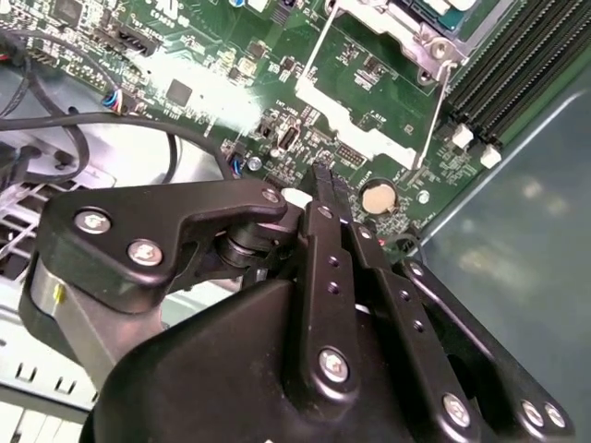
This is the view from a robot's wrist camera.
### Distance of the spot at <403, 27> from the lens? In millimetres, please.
The camera sees the spot at <403, 27> at a depth of 164 mm.

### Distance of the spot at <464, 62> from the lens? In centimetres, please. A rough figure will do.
From the lens, the spot at <464, 62> is about 17 cm away.

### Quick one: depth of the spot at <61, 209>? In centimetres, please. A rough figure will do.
The range from the camera to the spot at <61, 209> is 7 cm.

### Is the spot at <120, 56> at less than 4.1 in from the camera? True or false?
False

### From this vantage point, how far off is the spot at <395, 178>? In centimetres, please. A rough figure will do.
From the viewpoint of this photo, the spot at <395, 178> is 21 cm away.

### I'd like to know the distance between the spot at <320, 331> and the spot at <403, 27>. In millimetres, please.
From the spot at <320, 331> to the spot at <403, 27> it is 151 mm.

